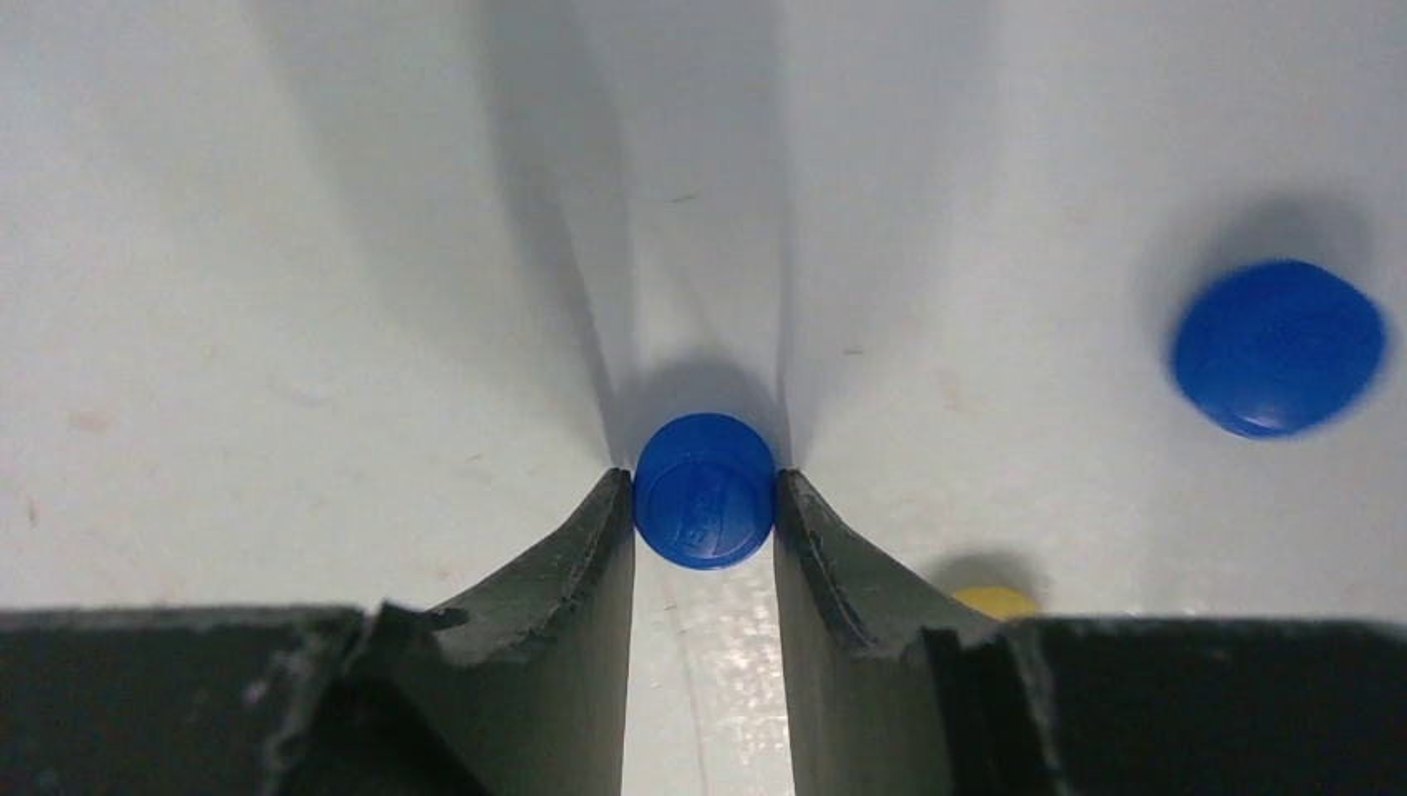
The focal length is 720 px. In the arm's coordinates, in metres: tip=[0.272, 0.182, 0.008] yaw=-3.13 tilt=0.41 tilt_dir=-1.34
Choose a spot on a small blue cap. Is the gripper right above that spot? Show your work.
Small blue cap: pixel (705, 473)
Where the gripper would land: (705, 484)
Offset right in the picture ≈ 0.001 m
Offset up in the picture ≈ 0.007 m
Picture right, in the arm's axes = (cos(yaw), sin(yaw)) = (cos(-3.13), sin(-3.13)) = (-1.000, -0.012)
Picture up, in the arm's axes = (-sin(yaw), cos(yaw)) = (0.012, -1.000)
Move = offset right * picture right + offset up * picture up = 0.001 * (-1.000, -0.012) + 0.007 * (0.012, -1.000) = (-0.001, -0.007) m
New position = tip + move = (0.272, 0.182) + (-0.001, -0.007) = (0.271, 0.175) m
Length of the move = sqrt((-0.001)^2 + (-0.007)^2) = 0.007 m
Lined up (within 0.02 m)? 0.007 < 0.02, so yes
